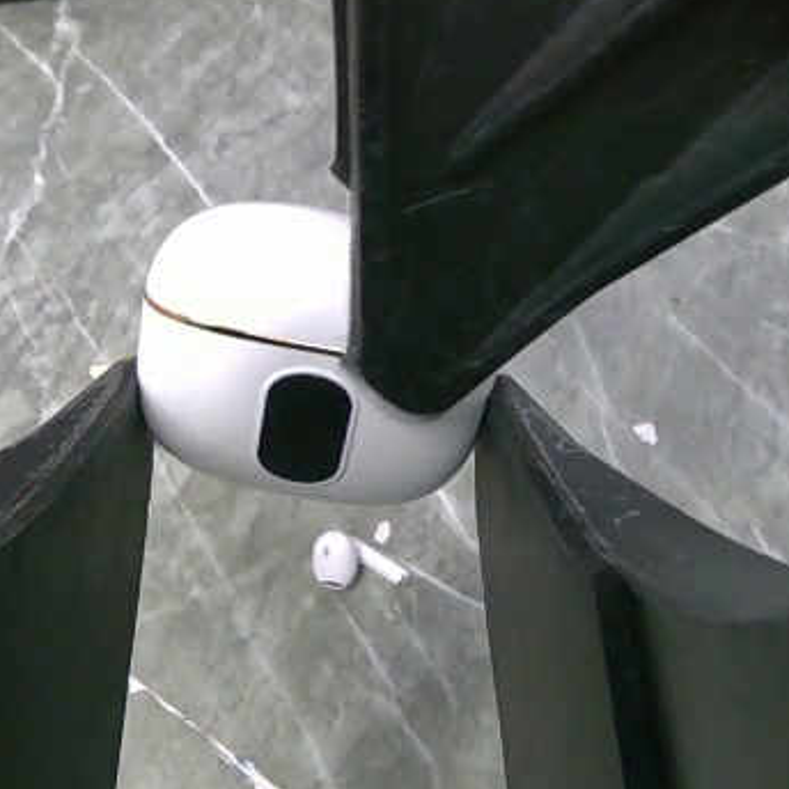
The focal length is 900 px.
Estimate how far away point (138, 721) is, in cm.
27.1
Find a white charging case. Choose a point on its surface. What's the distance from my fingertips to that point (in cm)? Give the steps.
Where the fingertips would meet: pixel (326, 392), depth: about 14.9 cm
White charging case: pixel (251, 393), depth: about 12.6 cm
Ahead = object depth - fingertip depth = 12.6 - 14.9 = -2.3 cm
Right of the fingertips: about -1.0 cm
Down from the fingertips: about -0.3 cm
Straight-line distance = sqrt(ahead^2 + right^2 + down^2) = sqrt((-2.3)^2 + (-1.0)^2 + (-0.3)^2) = 2.5 cm
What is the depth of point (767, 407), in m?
0.343
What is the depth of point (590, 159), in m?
0.101
